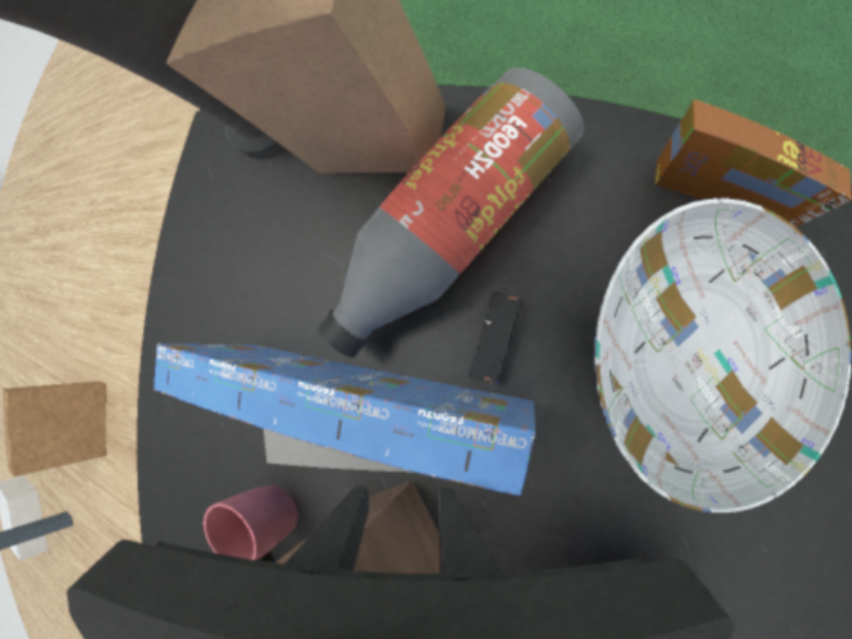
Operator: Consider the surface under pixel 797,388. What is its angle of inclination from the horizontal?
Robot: 50 degrees
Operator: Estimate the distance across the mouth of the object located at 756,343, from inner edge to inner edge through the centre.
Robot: 0.159 m
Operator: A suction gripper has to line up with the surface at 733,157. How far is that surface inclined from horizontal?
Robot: 90 degrees
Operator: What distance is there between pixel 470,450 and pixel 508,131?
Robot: 0.161 m
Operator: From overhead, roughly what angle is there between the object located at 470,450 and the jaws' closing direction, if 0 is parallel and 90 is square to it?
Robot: 9 degrees
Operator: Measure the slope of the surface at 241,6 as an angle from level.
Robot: 0 degrees
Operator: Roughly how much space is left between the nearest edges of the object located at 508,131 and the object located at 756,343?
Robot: 0.067 m
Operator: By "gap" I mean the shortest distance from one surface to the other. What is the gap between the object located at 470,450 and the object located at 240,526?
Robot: 0.076 m
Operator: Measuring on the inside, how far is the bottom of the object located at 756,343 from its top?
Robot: 0.057 m
